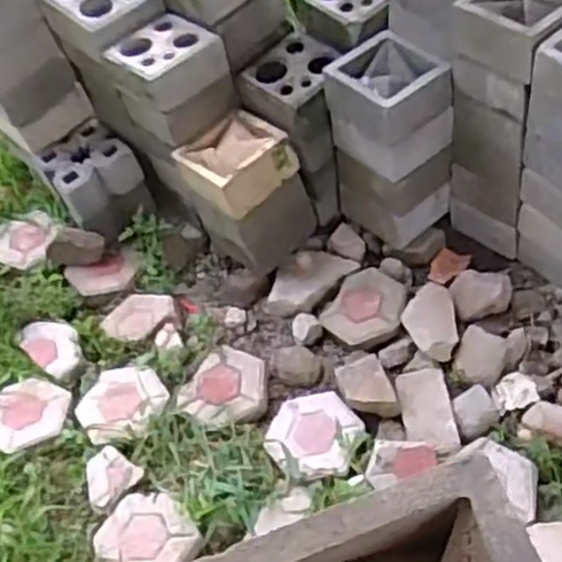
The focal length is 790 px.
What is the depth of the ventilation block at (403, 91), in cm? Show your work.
Edges: (340, 117), (430, 55)
Actual size ≈ 23.6 cm
Apparent size = √((430 - 340)² + (117 - 55)²) = 109 px
Distance = focal length · actual size / apparent size = 790 · 23.6 / 109 = 171.0 cm
